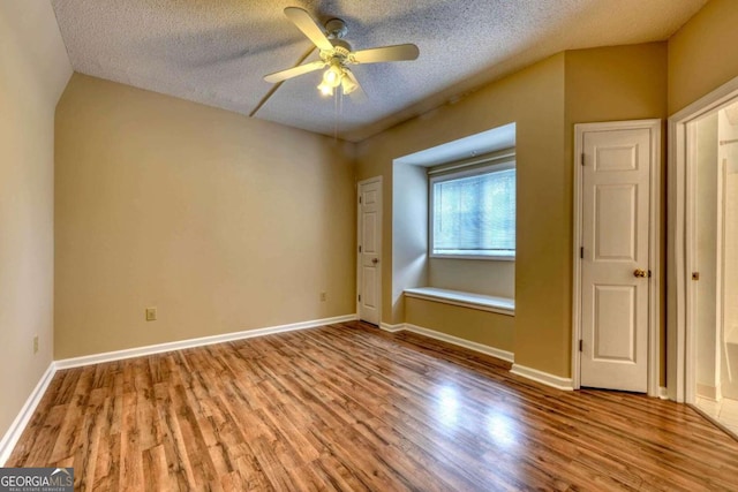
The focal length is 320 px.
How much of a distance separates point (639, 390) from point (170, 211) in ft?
14.7

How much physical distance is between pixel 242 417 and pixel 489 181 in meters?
3.52

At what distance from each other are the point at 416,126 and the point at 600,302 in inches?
103

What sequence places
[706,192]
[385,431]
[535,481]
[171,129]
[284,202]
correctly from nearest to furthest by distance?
[535,481]
[385,431]
[706,192]
[171,129]
[284,202]

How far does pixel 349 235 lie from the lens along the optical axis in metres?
4.86

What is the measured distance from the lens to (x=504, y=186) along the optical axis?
381 cm

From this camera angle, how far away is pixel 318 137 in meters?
4.52

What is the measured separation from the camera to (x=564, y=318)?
2.57 m

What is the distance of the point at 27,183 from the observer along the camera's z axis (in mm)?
2186

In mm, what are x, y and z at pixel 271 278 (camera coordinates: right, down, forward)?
(-1233, 409, 4105)

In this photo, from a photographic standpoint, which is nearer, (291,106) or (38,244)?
(38,244)

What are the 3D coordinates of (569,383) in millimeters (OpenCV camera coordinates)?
(1574, 1080, 2553)

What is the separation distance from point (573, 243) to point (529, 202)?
480mm

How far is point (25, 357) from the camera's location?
7.09 feet

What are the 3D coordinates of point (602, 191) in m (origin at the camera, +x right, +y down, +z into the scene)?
(1.80, -0.42, 2.50)

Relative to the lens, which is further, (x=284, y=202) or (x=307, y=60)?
(x=284, y=202)

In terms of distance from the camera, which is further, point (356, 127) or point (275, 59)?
point (356, 127)

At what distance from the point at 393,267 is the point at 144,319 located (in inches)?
111

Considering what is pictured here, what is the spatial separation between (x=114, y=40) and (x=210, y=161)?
4.44 feet

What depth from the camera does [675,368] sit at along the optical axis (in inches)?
91.6

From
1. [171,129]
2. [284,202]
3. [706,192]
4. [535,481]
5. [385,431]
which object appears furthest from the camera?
[284,202]

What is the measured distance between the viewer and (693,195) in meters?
2.27

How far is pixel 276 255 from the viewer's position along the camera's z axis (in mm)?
4148
